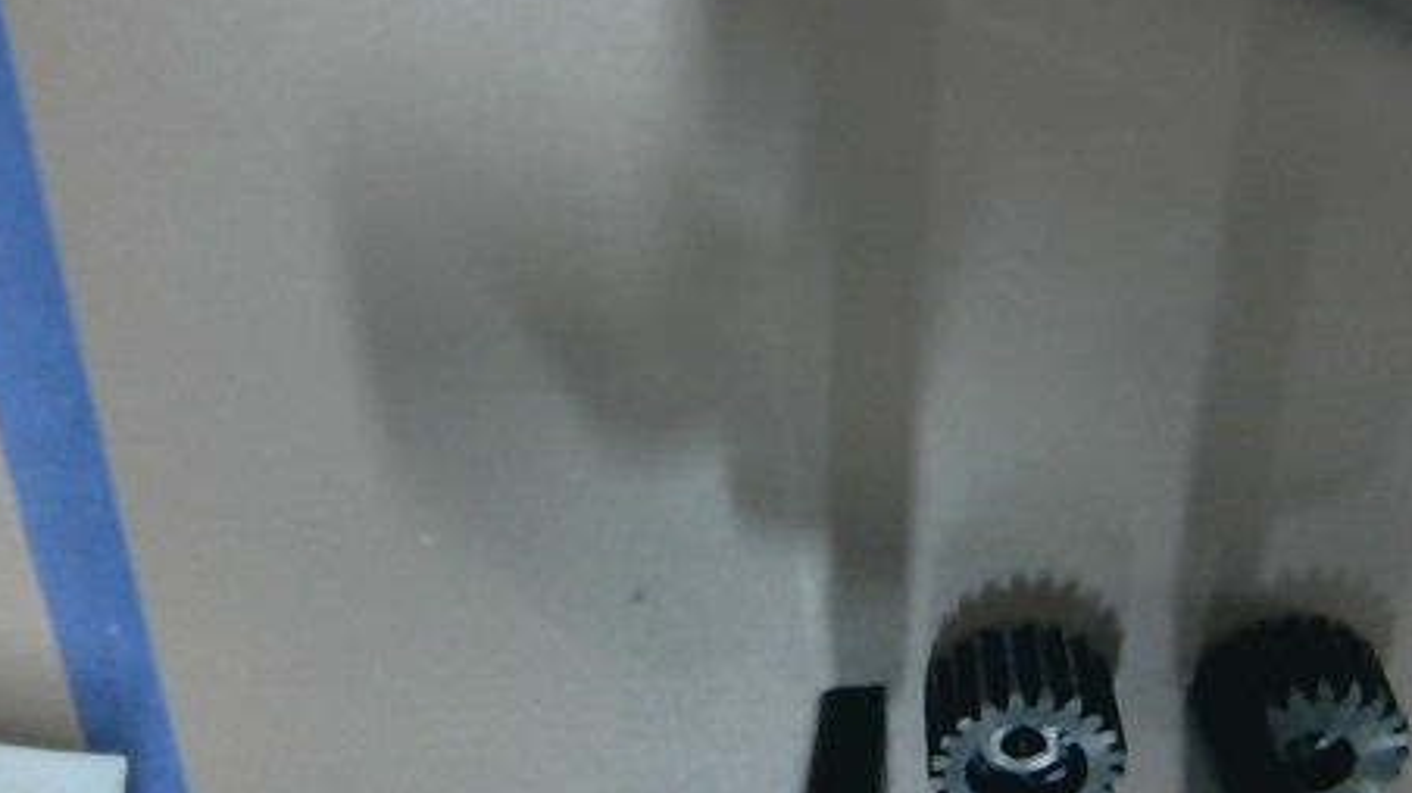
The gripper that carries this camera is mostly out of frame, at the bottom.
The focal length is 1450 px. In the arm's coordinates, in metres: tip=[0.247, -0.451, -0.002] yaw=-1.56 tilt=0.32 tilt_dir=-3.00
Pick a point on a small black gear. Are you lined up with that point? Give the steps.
Small black gear: at (1026, 750)
Going straight down, the gripper lands at: (1036, 774)
Gap right in the picture ~ -0.001 m
Gap up in the picture ~ 0.004 m
Picture right, in the arm's axes = (cos(yaw), sin(yaw)) = (cos(-1.56), sin(-1.56)) = (0.011, -1.000)
Picture up, in the arm's axes = (-sin(yaw), cos(yaw)) = (1.000, 0.011)
Move = gap right * picture right + gap up * picture up = -0.001 * (0.011, -1.000) + 0.004 * (1.000, 0.011) = (0.004, 0.001) m
Target = tip + move = (0.247, -0.451) + (0.004, 0.001) = (0.251, -0.450) m
Distance to move = sqrt(0.004**2 + 0.001**2) = 0.004 m
Lined up (within 0.02 m)? 0.004 < 0.02, so yes
